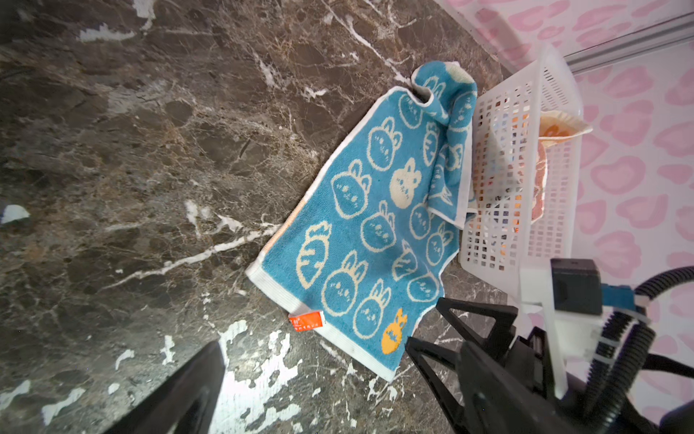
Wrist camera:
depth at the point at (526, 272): 190 mm.
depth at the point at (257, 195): 213 mm.
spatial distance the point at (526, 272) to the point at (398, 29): 293 mm.
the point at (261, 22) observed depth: 207 mm.
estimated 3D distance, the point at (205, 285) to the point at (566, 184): 629 mm.
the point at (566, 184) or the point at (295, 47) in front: The point at (295, 47).
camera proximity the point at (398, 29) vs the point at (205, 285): The point at (205, 285).
